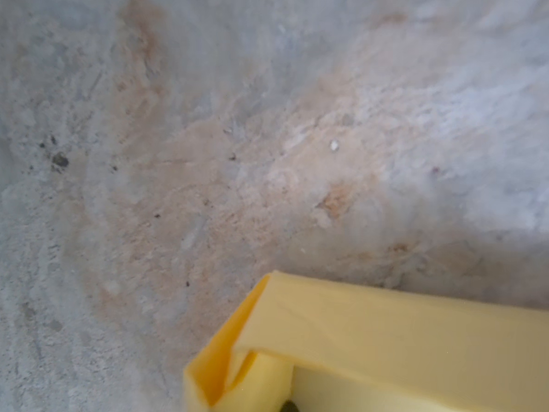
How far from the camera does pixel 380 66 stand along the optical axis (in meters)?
0.07

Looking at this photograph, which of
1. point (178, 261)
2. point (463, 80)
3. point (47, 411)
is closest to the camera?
point (463, 80)

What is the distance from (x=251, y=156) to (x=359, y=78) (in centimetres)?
2.9

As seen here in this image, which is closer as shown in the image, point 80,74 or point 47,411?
point 80,74

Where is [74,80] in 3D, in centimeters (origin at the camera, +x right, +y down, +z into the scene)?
(-5.7, -3.3, 8.6)

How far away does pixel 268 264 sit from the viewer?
0.280 ft

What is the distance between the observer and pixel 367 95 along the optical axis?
0.07 m

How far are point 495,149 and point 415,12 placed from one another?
31 mm

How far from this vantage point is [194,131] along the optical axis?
83 millimetres

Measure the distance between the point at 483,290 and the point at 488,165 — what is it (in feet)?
0.09

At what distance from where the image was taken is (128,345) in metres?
0.10

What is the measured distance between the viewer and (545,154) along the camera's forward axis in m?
0.07

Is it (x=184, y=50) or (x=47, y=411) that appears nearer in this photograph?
(x=184, y=50)

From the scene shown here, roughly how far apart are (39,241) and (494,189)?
0.438 feet

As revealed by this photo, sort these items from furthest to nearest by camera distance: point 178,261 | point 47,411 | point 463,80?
1. point 47,411
2. point 178,261
3. point 463,80

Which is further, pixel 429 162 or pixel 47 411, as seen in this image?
pixel 47 411

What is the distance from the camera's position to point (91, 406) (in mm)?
113

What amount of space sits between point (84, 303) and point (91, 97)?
65 mm

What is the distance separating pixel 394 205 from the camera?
0.08 m

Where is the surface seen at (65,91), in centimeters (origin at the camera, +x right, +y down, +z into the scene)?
(-6.1, -3.1, 8.8)

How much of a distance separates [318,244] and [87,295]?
3.24 inches

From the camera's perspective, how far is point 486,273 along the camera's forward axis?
2.96 inches

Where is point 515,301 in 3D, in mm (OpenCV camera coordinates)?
(55, 21, 75)
